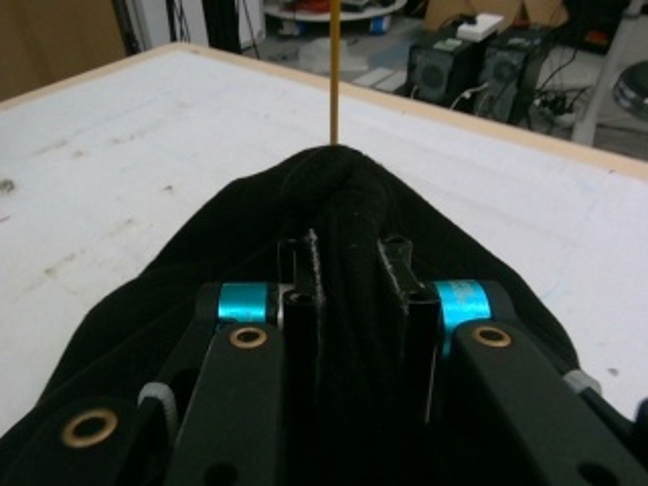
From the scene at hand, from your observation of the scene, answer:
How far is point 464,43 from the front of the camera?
149.5cm

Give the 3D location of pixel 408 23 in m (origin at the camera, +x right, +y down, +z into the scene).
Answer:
(0.533, -1.410, 2.851)

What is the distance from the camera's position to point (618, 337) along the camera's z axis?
0.854 feet

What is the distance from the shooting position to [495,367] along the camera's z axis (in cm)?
6.3

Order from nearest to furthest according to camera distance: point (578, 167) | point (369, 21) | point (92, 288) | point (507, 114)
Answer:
point (92, 288) → point (578, 167) → point (507, 114) → point (369, 21)

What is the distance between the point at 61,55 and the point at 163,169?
1725 millimetres

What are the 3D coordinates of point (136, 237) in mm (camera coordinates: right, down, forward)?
(-142, -4, 325)

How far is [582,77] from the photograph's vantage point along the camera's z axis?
207.9 centimetres

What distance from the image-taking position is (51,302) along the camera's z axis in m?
0.28

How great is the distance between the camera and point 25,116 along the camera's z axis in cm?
49.1

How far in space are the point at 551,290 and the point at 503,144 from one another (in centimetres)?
18.7

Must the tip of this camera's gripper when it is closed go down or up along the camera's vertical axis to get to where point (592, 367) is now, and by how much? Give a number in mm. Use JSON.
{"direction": "down", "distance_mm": 61}

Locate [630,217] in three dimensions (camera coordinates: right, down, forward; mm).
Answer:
(229, -19, 343)

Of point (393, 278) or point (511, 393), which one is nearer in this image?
point (511, 393)

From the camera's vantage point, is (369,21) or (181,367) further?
(369,21)

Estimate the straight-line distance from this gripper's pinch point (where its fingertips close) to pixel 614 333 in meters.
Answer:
0.23

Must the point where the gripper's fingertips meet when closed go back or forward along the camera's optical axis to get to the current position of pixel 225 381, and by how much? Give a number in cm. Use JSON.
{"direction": "back", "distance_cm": 5.4}

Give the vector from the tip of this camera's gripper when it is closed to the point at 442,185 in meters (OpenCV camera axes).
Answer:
(0.097, -0.055, 0.264)

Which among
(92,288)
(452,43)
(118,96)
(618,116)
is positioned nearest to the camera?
(92,288)

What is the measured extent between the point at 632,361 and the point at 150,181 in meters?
0.37

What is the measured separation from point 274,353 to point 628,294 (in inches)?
11.59

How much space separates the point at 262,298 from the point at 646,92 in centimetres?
106.8

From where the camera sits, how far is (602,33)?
2355 millimetres

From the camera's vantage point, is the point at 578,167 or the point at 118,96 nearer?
the point at 578,167

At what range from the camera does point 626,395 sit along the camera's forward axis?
0.23 meters

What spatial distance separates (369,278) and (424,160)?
1.067 feet

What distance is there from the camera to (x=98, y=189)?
0.38 meters
